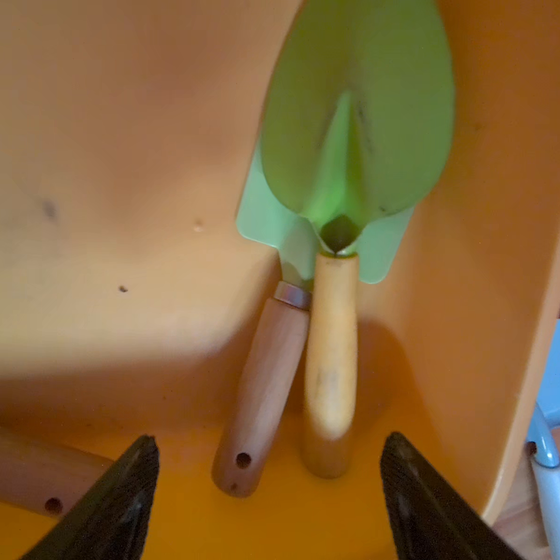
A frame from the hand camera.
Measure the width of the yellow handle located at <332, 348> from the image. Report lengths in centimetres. Something like 2.3 cm.
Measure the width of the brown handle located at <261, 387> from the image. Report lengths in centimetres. Something like 2.2 cm.
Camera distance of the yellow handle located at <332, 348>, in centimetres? 13.5 cm, roughly.
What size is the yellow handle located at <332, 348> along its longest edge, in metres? About 0.104 m.
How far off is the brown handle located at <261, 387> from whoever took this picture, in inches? It's 5.5 in away.
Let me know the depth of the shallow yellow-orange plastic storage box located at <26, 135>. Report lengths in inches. It's about 4.7 in away.
